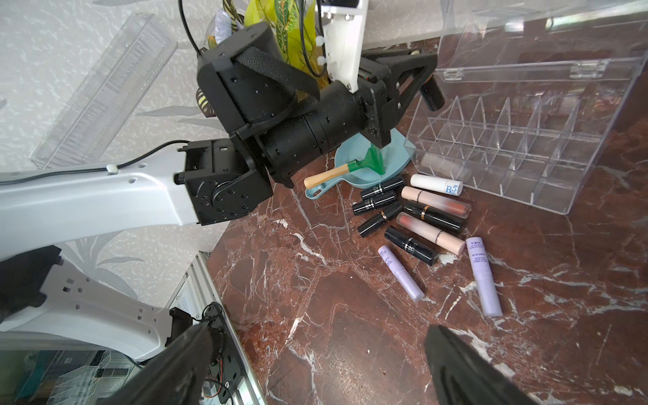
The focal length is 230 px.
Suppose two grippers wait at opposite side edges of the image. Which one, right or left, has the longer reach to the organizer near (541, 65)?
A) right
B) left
B) left
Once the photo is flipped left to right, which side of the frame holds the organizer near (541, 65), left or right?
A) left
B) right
A) left
